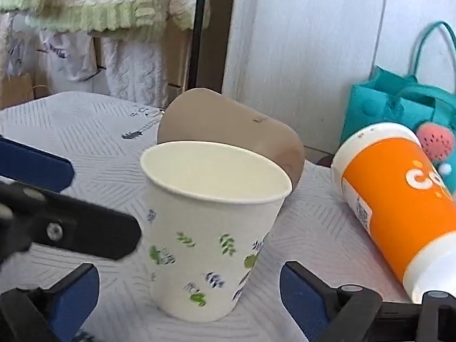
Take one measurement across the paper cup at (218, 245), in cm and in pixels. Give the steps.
Physical size ≈ 9.3 cm
Endpoints: (214, 143), (222, 316)
Size in the image = √((222 − 214)² + (316 − 143)²) = 173 px
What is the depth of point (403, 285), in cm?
24.0
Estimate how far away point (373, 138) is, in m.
0.288
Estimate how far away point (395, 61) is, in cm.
75.5
